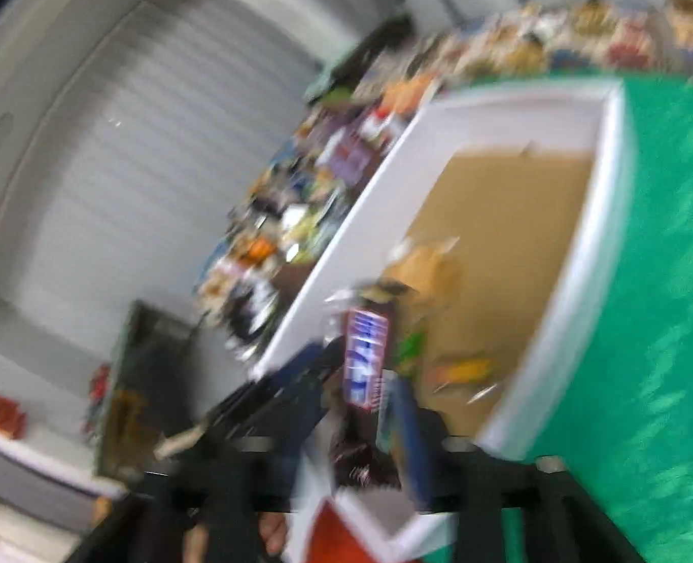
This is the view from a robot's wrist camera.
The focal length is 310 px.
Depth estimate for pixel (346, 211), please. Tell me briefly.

0.75 m, roughly.

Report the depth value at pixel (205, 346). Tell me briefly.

Somewhere near 2.56 m.

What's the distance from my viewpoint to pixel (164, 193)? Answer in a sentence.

Pixel (164, 193) sits about 2.23 m away.

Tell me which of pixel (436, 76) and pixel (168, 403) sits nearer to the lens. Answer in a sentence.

It's pixel (168, 403).

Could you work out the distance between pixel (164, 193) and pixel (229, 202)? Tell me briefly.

Approximately 0.59 m.

